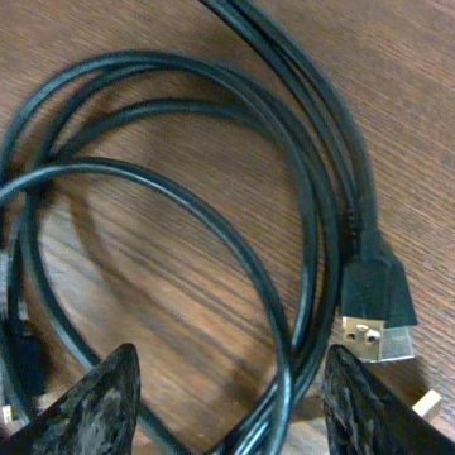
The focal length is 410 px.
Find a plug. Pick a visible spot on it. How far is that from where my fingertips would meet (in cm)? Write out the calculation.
Where the fingertips would meet: at (226, 376), depth ~ 9.5 cm
Plug: at (378, 316), depth ~ 13.2 cm
Ahead = object depth - fingertip depth = 13.2 - 9.5 = 3.7 cm
Right of the fingertips ~ 4.9 cm
Down from the fingertips ~ -0.6 cm
Distance = sqrt(ahead**2 + right**2 + down**2) = sqrt(3.7**2 + 4.9**2 + (-0.6)**2) = 6.2 cm
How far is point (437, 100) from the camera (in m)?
0.154
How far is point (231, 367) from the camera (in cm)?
15.1
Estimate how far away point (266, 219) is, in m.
0.156
